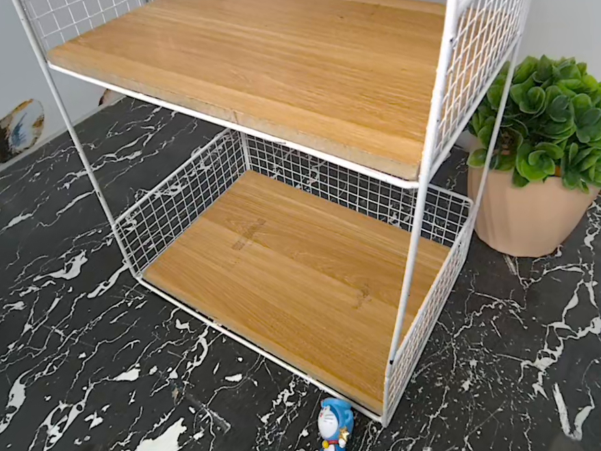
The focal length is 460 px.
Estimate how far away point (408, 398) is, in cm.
40.2
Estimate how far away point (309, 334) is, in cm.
43.6
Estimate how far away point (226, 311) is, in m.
0.457
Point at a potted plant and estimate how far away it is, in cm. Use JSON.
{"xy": [567, 136], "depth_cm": 38.3}
